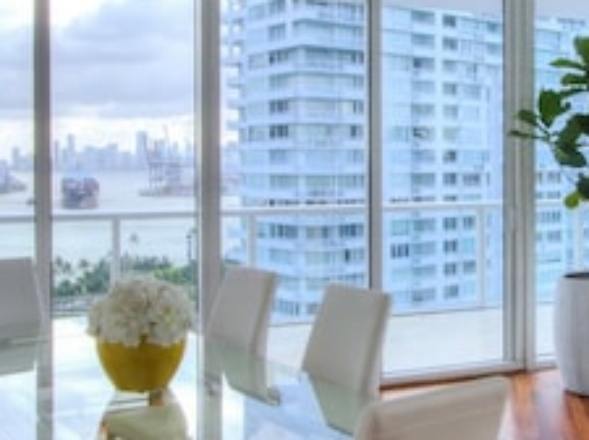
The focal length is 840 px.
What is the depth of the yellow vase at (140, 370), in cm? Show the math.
Endpoints: (95, 353), (185, 352)
Physical size ~ 26.5 cm
Apparent size = sqrt((185 - 95)**2 + (353 - 352)**2) = 90 px
Depth = focal length * physical size / apparent size = 840 * 26.5 / 90 = 247.3 cm
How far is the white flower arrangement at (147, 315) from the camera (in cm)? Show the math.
Endpoints: (89, 311), (194, 311)
Physical size ~ 30.2 cm
Apparent size = 194 - 89 = 105 px
Depth = focal length * physical size / apparent size = 840 * 30.2 / 105 = 241.6 cm
